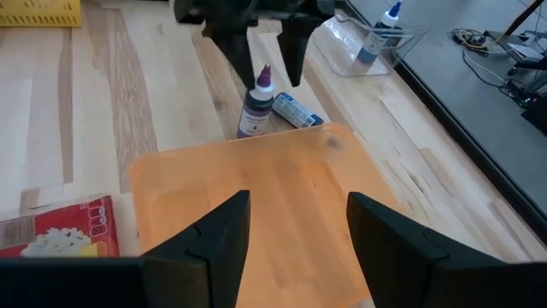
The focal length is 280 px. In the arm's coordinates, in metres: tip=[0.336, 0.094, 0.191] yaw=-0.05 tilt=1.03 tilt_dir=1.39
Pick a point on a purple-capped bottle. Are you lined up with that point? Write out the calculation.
Purple-capped bottle: at (259, 97)
Spot straight below the gripper: (239, 301)
Error right in the image ≈ -0.003 m
Error up in the image ≈ 0.196 m
Image right, in the arm's axes = (cos(yaw), sin(yaw)) = (cos(-0.05), sin(-0.05)) = (0.999, -0.050)
Image up, in the arm's axes = (-sin(yaw), cos(yaw)) = (0.050, 0.999)
Move = error right × image right + error up × image up = -0.003 × (0.999, -0.050) + 0.196 × (0.050, 0.999) = (0.007, 0.196) m
New position = tip + move = (0.336, 0.094) + (0.007, 0.196) = (0.343, 0.290) m
Length of the move = √(0.007² + 0.196²) = 0.196 m
Lined up (within 0.02 m)? 0.196 ≥ 0.02, so no
